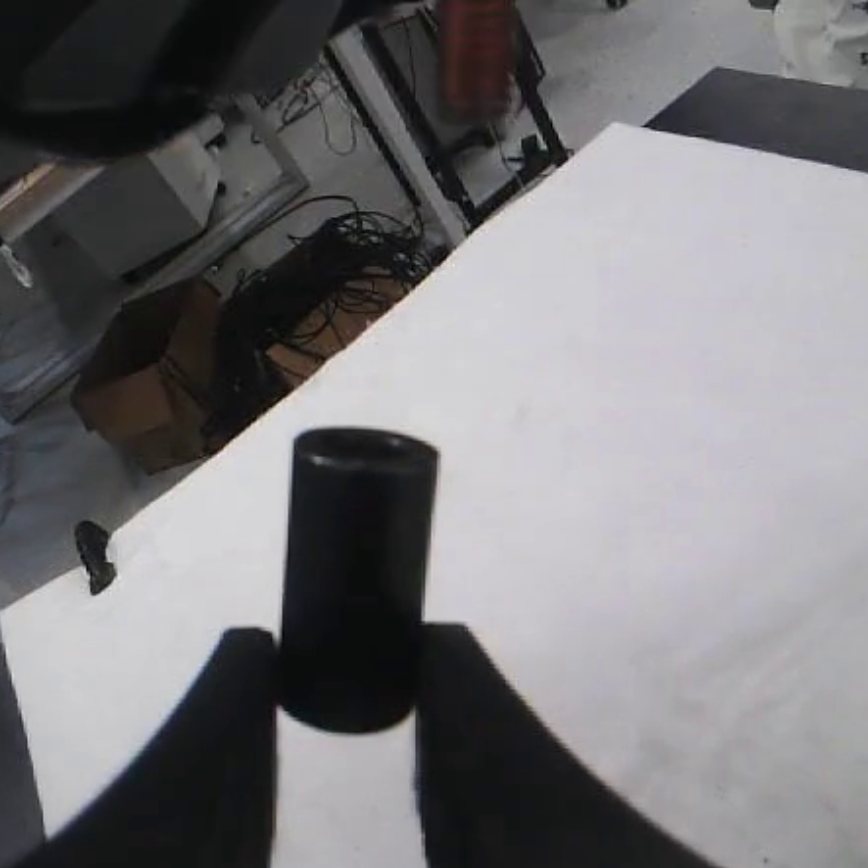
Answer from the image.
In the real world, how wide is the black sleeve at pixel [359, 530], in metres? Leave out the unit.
0.016
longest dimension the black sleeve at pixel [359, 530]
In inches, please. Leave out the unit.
1.4
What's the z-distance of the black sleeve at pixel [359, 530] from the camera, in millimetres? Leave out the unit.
108
